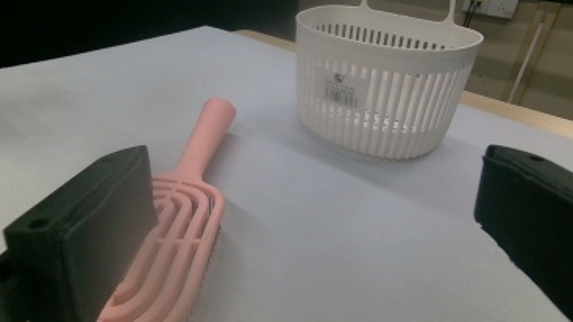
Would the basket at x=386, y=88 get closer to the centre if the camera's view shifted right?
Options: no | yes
yes
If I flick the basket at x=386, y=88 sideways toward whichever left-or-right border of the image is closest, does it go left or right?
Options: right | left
right
